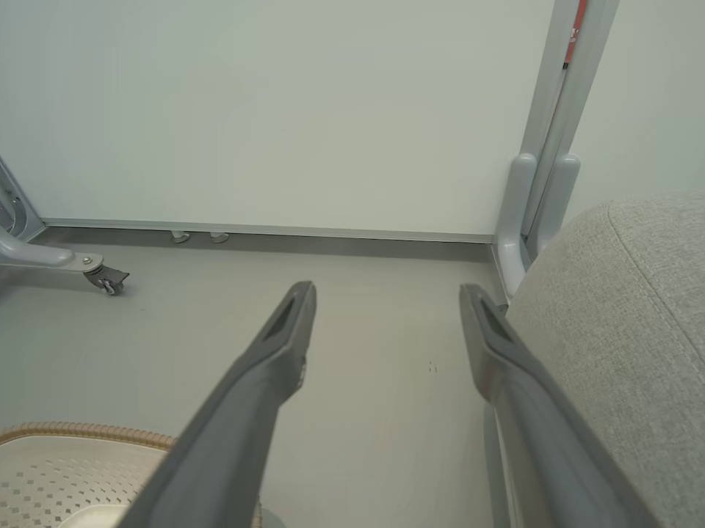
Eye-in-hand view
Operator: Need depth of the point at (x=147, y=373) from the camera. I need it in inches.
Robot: 22.0
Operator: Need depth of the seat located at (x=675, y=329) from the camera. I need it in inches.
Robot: 6.7
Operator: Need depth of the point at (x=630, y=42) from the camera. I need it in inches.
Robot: 17.2
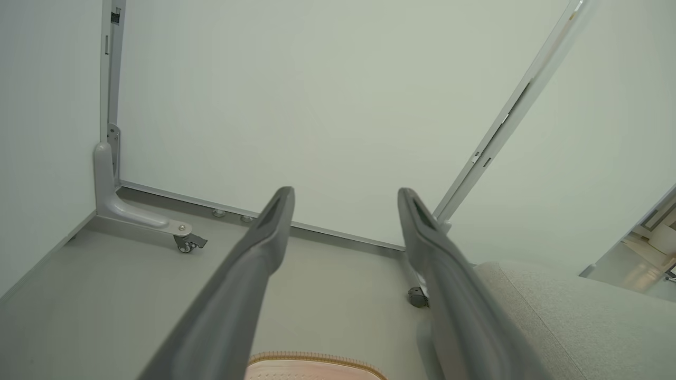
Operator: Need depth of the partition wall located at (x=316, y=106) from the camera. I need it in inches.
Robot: 25.9
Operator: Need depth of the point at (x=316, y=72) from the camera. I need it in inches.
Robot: 24.3
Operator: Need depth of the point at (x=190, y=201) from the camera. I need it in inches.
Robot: 29.5
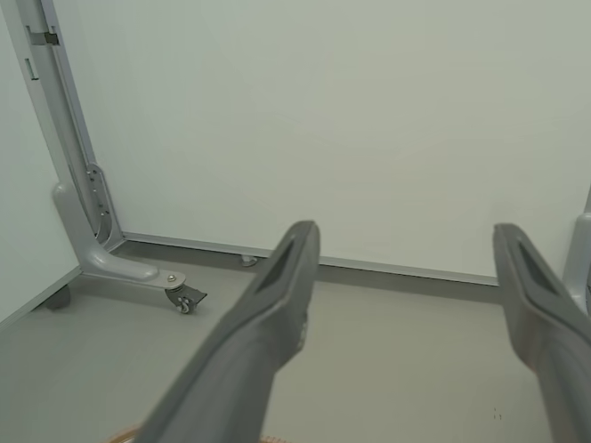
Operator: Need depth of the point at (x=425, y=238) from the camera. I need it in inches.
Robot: 31.4
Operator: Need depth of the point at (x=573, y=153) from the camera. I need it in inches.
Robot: 24.6
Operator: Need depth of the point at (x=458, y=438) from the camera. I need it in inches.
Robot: 23.8
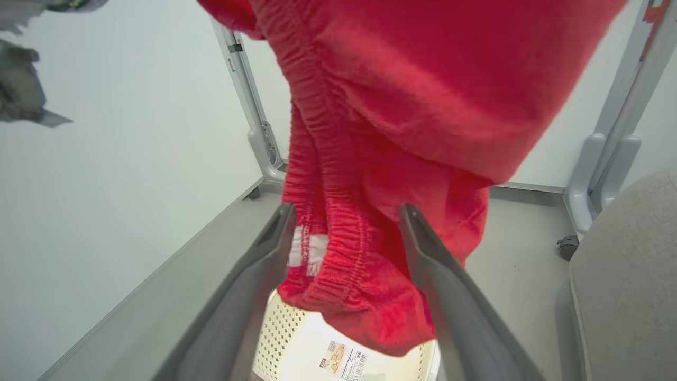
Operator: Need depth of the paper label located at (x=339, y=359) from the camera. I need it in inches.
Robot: 19.4
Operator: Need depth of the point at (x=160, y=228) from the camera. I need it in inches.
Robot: 25.3
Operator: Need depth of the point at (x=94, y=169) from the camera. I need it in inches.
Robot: 19.8
